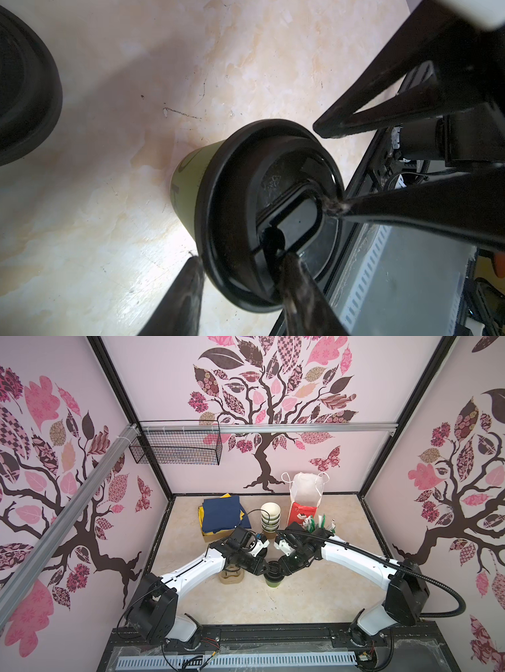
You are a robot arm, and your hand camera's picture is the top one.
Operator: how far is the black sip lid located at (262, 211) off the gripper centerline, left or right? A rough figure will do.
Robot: Right: 1 centimetre
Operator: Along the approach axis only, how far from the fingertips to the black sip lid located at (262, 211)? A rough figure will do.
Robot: About 1 centimetre
